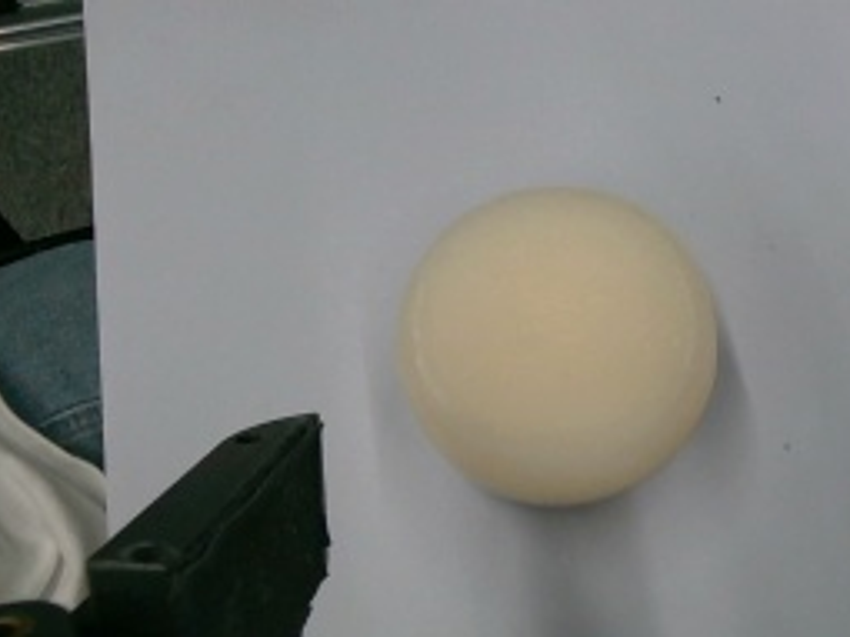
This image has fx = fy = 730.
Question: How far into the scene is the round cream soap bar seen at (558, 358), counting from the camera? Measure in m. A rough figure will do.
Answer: 0.14

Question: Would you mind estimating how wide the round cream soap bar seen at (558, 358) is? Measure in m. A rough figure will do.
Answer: 0.06

